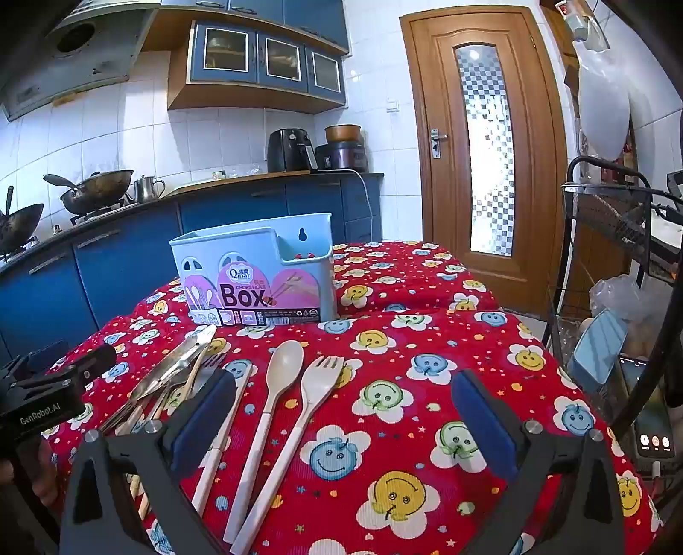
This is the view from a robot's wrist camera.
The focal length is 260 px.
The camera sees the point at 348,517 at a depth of 9 cm.
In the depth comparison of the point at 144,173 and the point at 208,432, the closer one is the point at 208,432.
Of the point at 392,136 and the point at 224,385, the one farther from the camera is the point at 392,136.
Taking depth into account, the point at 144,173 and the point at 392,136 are 141 cm apart.
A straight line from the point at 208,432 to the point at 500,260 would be 156 cm long.
